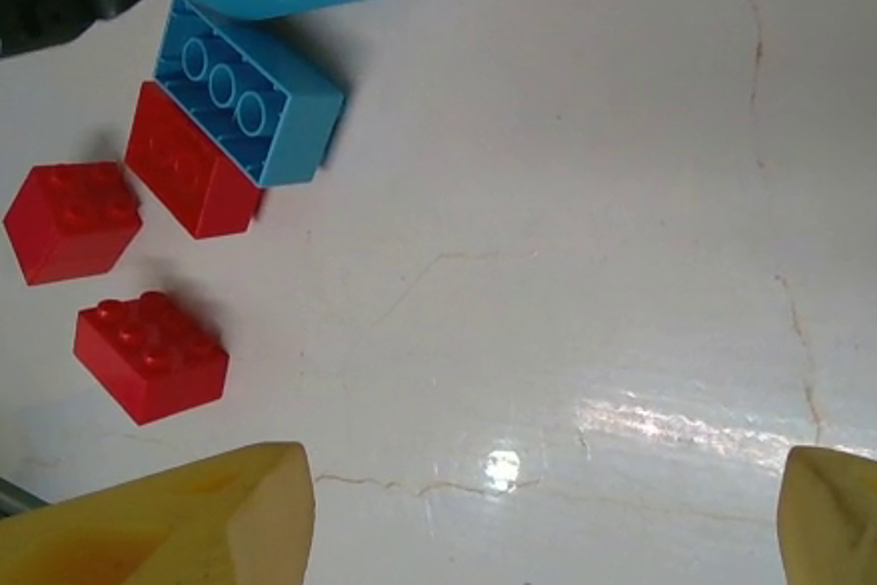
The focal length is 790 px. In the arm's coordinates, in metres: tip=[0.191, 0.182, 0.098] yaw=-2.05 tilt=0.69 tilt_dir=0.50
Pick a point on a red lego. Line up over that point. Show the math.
Red lego: at (160, 364)
Where the gripper would land: (781, 328)
Error right in the picture ≈ -0.203 m
Error up in the picture ≈ -0.039 m
Picture right, in the arm's axes = (cos(yaw), sin(yaw)) = (cos(-2.05), sin(-2.05)) = (-0.461, -0.887)
Picture up, in the arm's axes = (-sin(yaw), cos(yaw)) = (0.887, -0.461)
Move = error right × picture right + error up × picture up = -0.203 × (-0.461, -0.887) + (-0.039) × (0.887, -0.461) = (0.059, 0.198) m
New position = tip + move = (0.191, 0.182) + (0.059, 0.198) = (0.250, 0.380) m
Length of the move = √(0.059² + 0.198²) = 0.207 m
Lined up to begin with (within 0.02 m)? 0.207 ≥ 0.02, so no
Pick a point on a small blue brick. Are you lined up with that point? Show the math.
Small blue brick: at (262, 102)
Where the gripper would land: (781, 328)
Error right in the picture ≈ -0.141 m
Error up in the picture ≈ 0.048 m
Picture right, in the arm's axes = (cos(yaw), sin(yaw)) = (cos(-2.05), sin(-2.05)) = (-0.461, -0.887)
Picture up, in the arm's axes = (-sin(yaw), cos(yaw)) = (0.887, -0.461)
Move = error right × picture right + error up × picture up = -0.141 × (-0.461, -0.887) + 0.048 × (0.887, -0.461) = (0.108, 0.103) m
New position = tip + move = (0.191, 0.182) + (0.108, 0.103) = (0.299, 0.285) m
Length of the move = √(0.108² + 0.103²) = 0.149 m
Lined up (within 0.02 m)? 0.149 ≥ 0.02, so no
